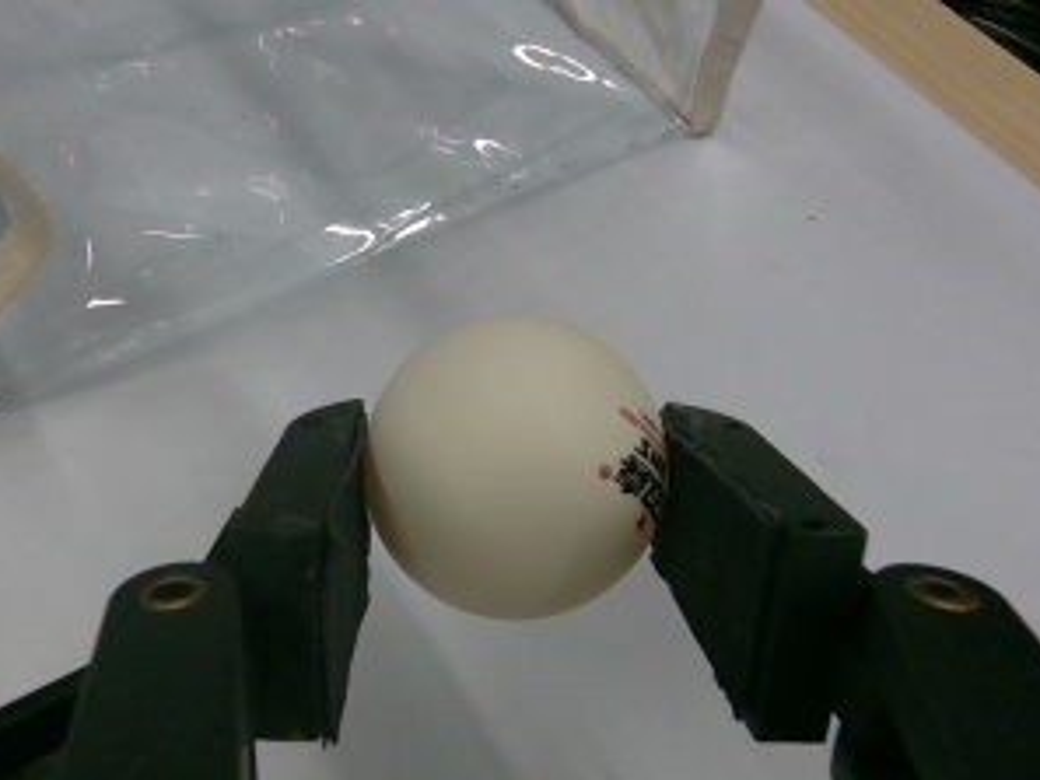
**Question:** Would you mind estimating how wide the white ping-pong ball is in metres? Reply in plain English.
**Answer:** A grasp on the white ping-pong ball requires a jaw opening of about 0.034 metres.

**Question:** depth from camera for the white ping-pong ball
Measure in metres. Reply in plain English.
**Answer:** In this image, the depth of the white ping-pong ball is roughly 0.076 metres.

